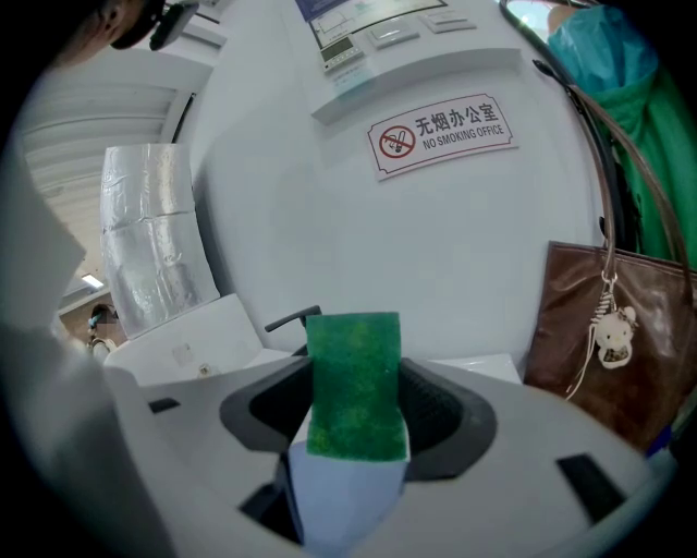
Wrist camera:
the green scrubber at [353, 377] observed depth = 3.8 inches
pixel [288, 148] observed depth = 13.1 inches
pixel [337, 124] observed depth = 10.7 inches
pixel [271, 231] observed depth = 16.5 inches
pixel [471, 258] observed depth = 9.7 inches
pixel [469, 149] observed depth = 7.7 inches
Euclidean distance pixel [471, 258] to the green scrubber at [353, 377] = 10.6 inches
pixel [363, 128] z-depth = 10.1 inches
